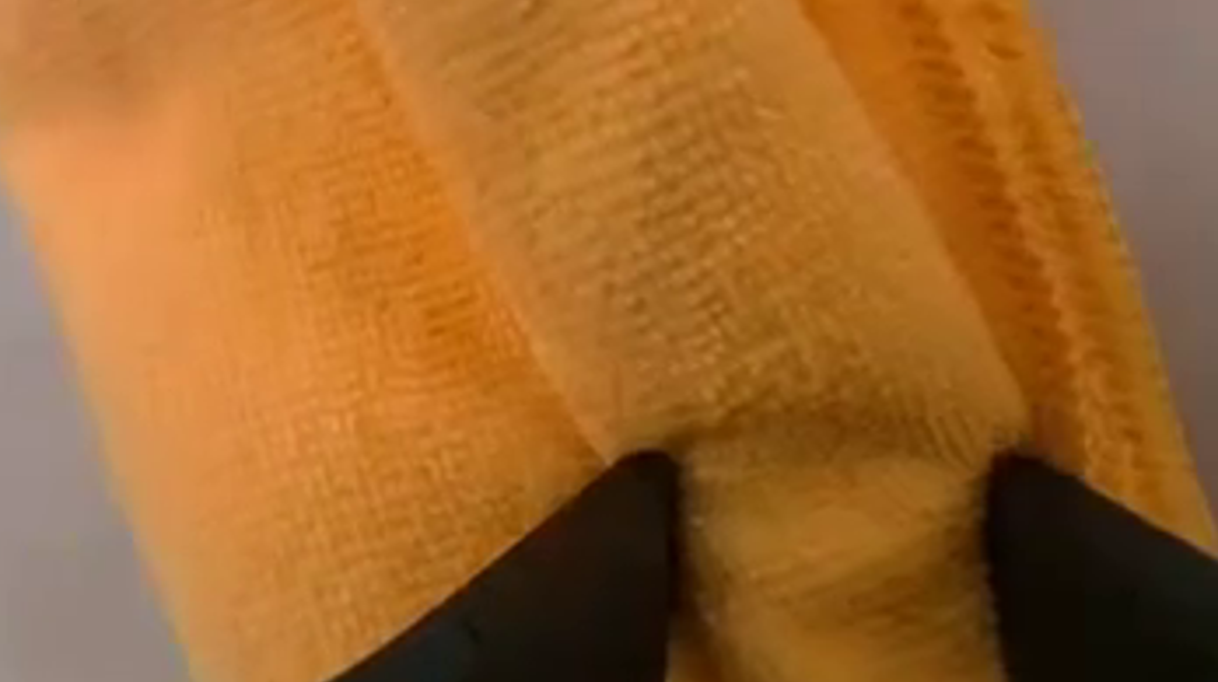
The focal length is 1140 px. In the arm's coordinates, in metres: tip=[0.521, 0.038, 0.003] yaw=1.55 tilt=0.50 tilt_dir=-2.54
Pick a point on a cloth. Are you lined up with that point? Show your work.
Cloth: at (544, 162)
Where the gripper would land: (862, 516)
Gap right in the picture ≈ -0.028 m
Gap up in the picture ≈ 0.033 m
Picture right, in the arm's axes = (cos(yaw), sin(yaw)) = (cos(1.55), sin(1.55)) = (0.021, 1.000)
Picture up, in the arm's axes = (-sin(yaw), cos(yaw)) = (-1.000, 0.021)
Move = gap right · picture right + gap up · picture up = -0.028 · (0.021, 1.000) + 0.033 · (-1.000, 0.021) = (-0.034, -0.027) m
Goal = tip + move = (0.521, 0.038) + (-0.034, -0.027) = (0.487, 0.011) m
Distance to move = √((-0.034)² + (-0.027)²) = 0.043 m
Lined up (within 0.02 m)? 0.043 ≥ 0.02, so no
